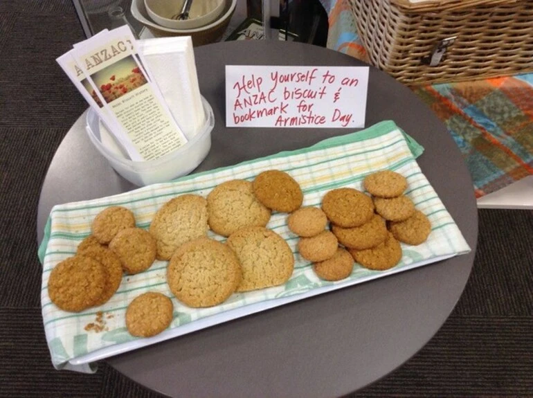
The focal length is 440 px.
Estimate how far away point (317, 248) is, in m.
0.696
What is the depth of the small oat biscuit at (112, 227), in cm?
72.5
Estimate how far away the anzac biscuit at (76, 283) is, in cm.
64.4
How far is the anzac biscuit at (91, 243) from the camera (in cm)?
71.3
